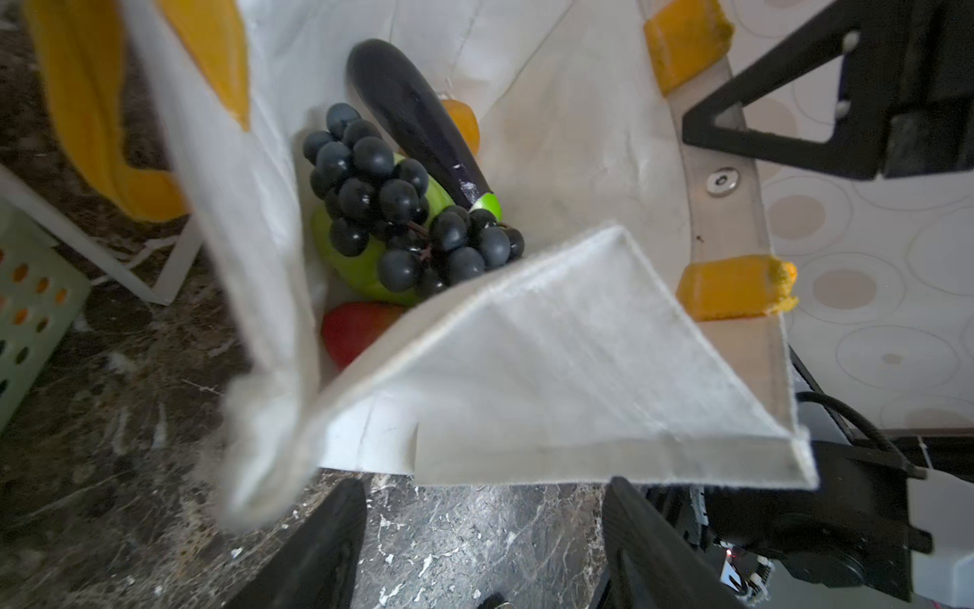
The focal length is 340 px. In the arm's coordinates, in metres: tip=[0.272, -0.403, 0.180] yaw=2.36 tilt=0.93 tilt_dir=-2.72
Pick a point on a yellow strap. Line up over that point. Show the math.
Yellow strap: pixel (742, 286)
Going straight down, the gripper lands at: (374, 471)
Gap right in the image ~ 0.101 m
Gap up in the image ~ 0.068 m
Image right, in the arm's axes = (cos(yaw), sin(yaw)) = (cos(2.36), sin(2.36)) = (-0.710, 0.704)
Image up, in the arm's axes = (-sin(yaw), cos(yaw)) = (-0.704, -0.710)
Move = gap right * image right + gap up * image up = 0.101 * (-0.710, 0.704) + 0.068 * (-0.704, -0.710) = (-0.120, 0.023) m
New position = tip + move = (0.272, -0.403) + (-0.120, 0.023) = (0.152, -0.380) m
Length of the move = sqrt((-0.120)**2 + 0.023**2) = 0.122 m
Lined up to begin with (within 0.02 m)? 0.122 >= 0.02, so no
